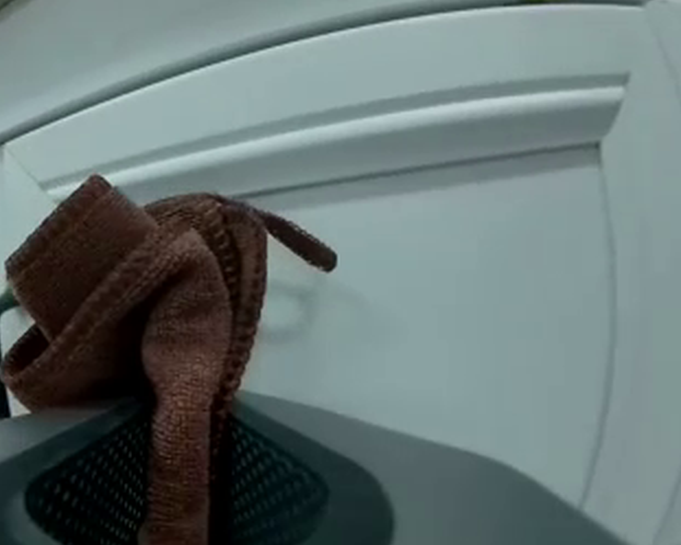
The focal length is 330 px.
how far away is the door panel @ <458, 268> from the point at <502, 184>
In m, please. 0.029 m
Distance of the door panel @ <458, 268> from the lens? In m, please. 0.108 m
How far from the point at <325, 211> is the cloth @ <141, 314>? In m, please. 0.063 m
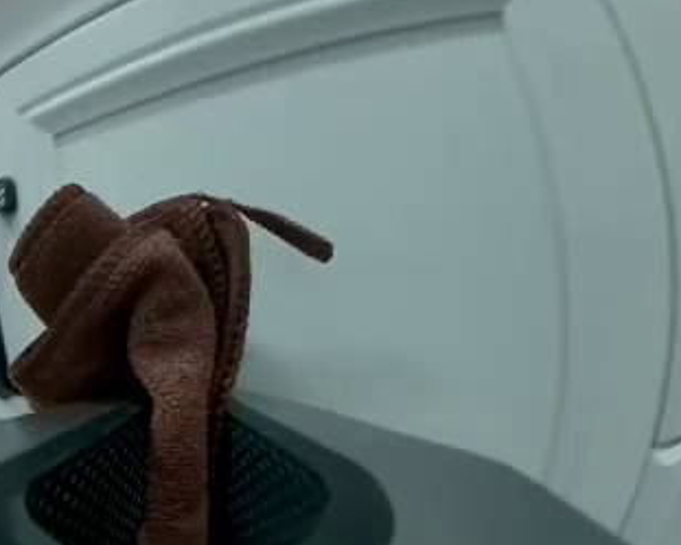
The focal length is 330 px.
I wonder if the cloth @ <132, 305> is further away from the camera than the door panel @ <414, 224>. No
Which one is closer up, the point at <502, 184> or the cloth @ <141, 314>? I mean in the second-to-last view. The cloth @ <141, 314>
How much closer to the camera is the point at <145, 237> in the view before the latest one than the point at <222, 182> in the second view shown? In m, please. 0.035 m
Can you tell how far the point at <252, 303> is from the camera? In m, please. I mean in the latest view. 0.115 m
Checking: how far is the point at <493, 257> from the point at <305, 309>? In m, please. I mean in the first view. 0.060 m
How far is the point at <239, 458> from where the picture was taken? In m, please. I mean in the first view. 0.086 m
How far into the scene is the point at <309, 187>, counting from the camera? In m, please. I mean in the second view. 0.110 m
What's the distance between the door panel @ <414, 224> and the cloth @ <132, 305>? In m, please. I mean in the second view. 0.089 m
